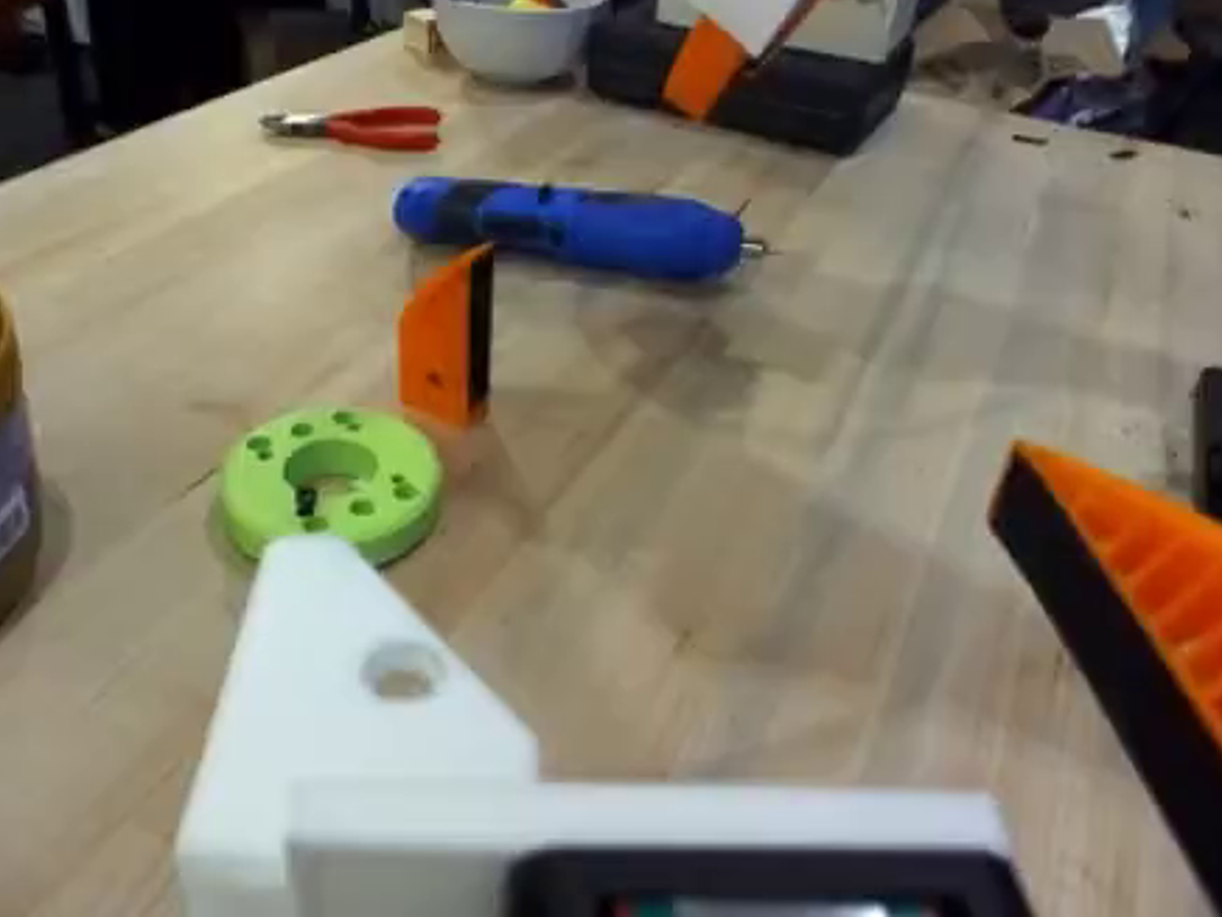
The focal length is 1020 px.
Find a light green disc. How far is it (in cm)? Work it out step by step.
Location: (348, 455)
Opposite edges: (222, 486), (441, 486)
Apparent span = 441 - 222 = 219 px
Actual span ~ 8.6 cm
Depth = focal length * actual span / apparent span = 1020 * 8.6 / 219 = 40.1 cm
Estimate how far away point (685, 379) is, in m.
0.518
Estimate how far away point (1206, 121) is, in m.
1.574
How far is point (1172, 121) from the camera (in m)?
1.580
